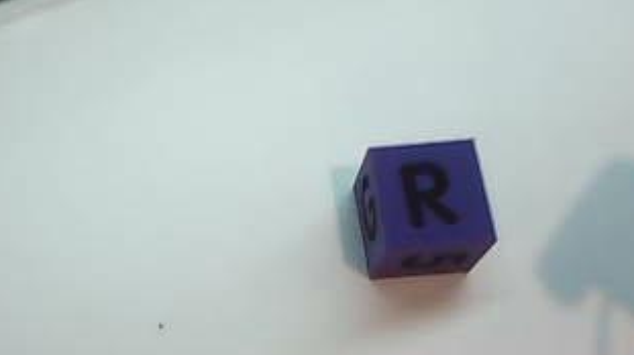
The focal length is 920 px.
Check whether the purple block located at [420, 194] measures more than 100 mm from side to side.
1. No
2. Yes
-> 1
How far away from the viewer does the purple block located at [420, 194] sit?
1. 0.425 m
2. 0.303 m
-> 1
